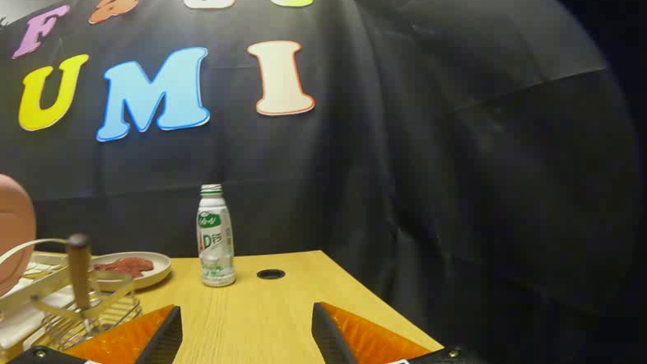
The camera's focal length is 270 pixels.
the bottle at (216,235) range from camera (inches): 15.5
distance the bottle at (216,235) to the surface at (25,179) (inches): 29.0
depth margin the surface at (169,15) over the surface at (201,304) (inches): 13.1
